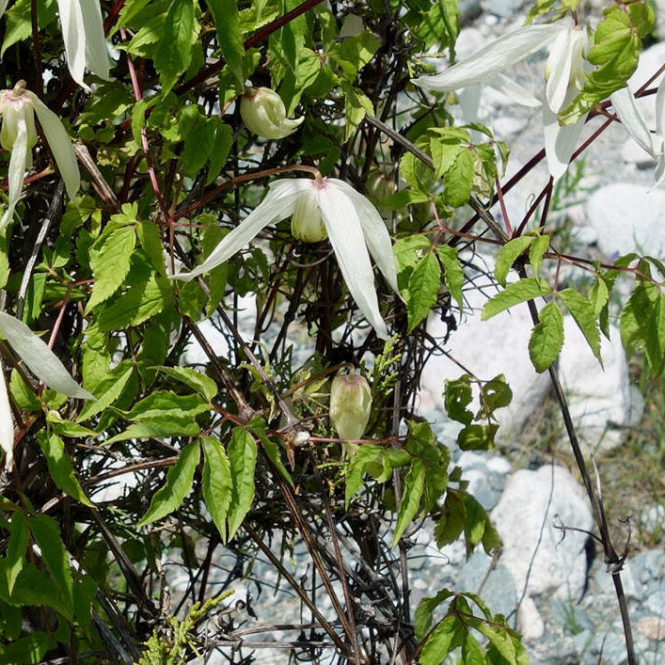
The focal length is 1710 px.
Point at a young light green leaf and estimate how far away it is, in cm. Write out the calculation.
Pixel: (217, 483)
Opposite edges: (211, 435), (224, 540)
Size in the image = sqrt((224 - 211)^2 + (540 - 435)^2) = 106 px
True size ≈ 3.5 cm
Distance from the camera = focal length * true size / size in the image = 1710 * 3.5 / 106 = 56.5 cm
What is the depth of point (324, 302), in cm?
70.5
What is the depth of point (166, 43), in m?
0.542
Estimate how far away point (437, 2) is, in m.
0.665
